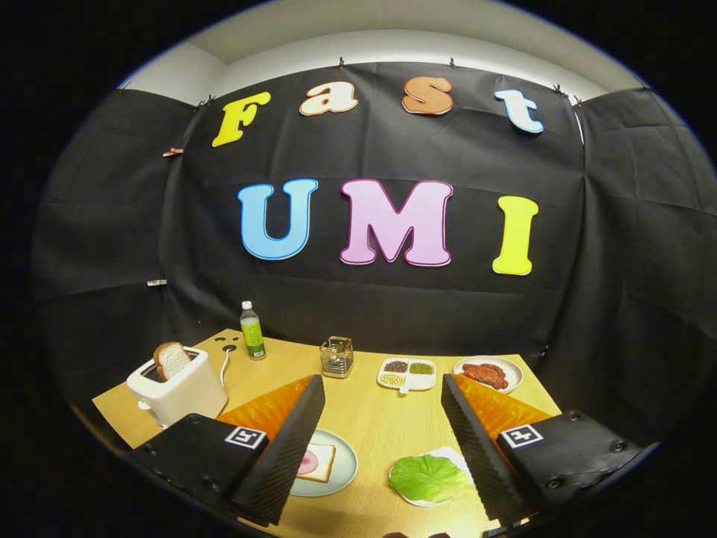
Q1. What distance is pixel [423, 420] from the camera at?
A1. 41.2 cm

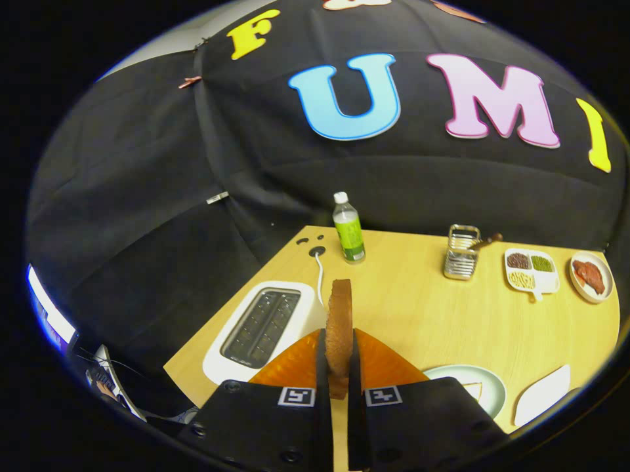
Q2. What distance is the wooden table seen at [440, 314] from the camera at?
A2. 34.3 cm

